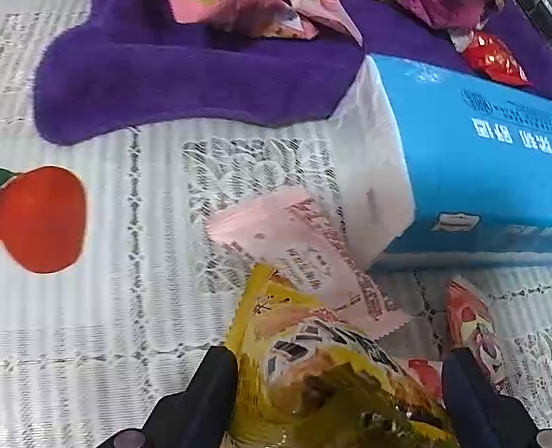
Ranking the yellow snack bag at column 326, row 391 and the purple towel at column 178, row 80 by distance from the camera, which comes out farther?
=> The purple towel
Ranking the spot at pixel column 435, row 416 and the spot at pixel column 57, row 446 by distance from the camera, which comes out farther?
=> The spot at pixel column 57, row 446
Ranking the spot at pixel column 136, row 255 and the spot at pixel column 36, row 437 by distance from the camera, which comes out farther?
=> The spot at pixel column 136, row 255
Ranking the spot at pixel column 64, row 403 and the spot at pixel column 523, row 27 by distance from the camera, which comes out farther?
=> The spot at pixel column 523, row 27
Compute the depth of the spot at pixel column 277, row 73 in camera coordinates.
=> 19.6 centimeters
Judging from the image, how far is the purple towel at column 178, row 80 from the yellow snack bag at column 326, row 391?
=> 15.3 centimeters
Using depth, how far is the spot at pixel column 36, row 437 from the spot at pixel column 64, row 403?
=> 1.8 centimeters
